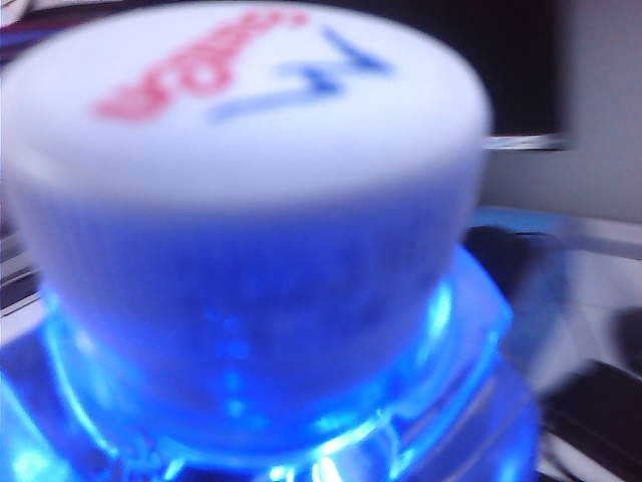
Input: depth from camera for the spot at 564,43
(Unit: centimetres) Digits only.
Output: 34.4
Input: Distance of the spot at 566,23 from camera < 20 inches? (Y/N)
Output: Y
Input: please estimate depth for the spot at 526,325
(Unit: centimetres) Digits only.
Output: 38.1
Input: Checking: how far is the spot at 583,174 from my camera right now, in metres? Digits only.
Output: 0.470
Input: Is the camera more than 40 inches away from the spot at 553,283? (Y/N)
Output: N
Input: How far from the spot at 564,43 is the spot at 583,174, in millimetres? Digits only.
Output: 172
